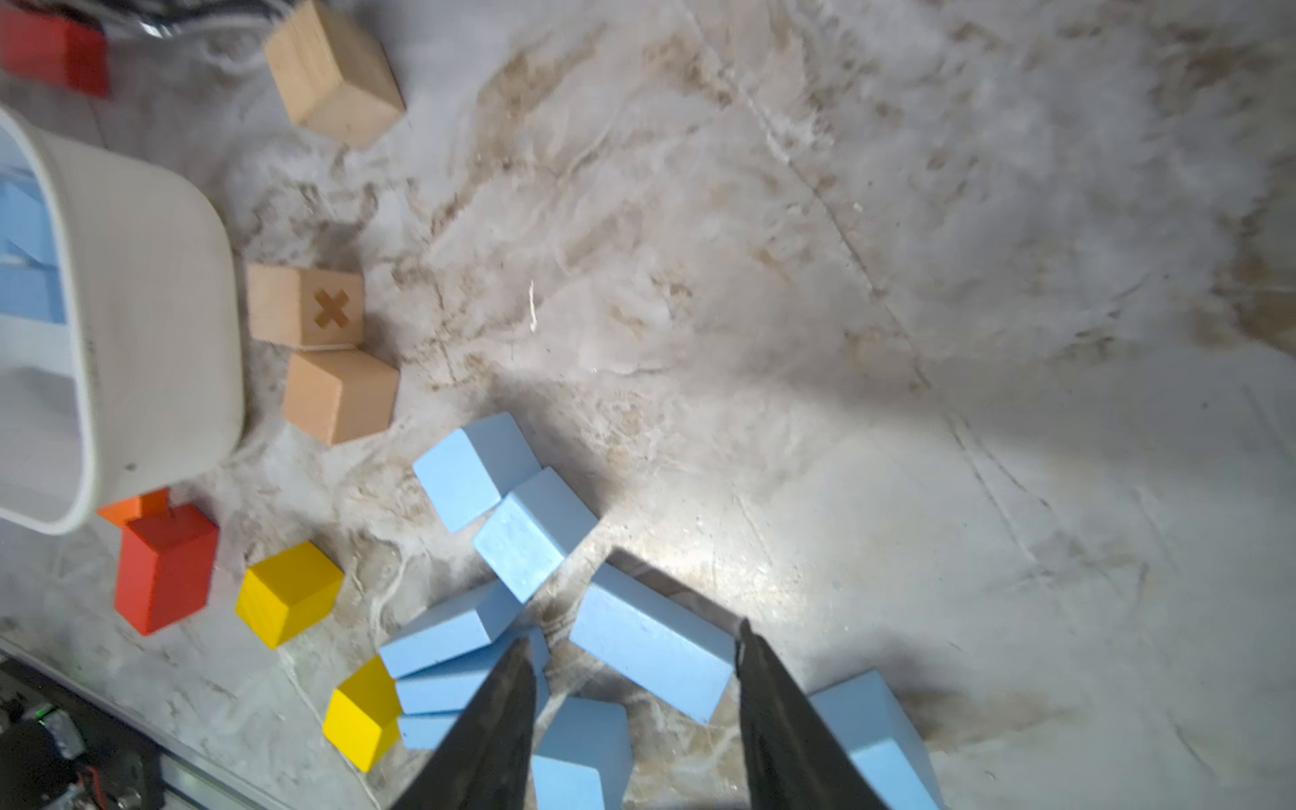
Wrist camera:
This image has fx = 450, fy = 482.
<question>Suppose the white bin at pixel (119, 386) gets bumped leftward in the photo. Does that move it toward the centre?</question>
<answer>No</answer>
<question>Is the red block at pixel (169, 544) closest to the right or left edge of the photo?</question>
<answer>Left</answer>
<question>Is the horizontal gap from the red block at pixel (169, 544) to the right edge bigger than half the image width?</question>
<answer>Yes</answer>
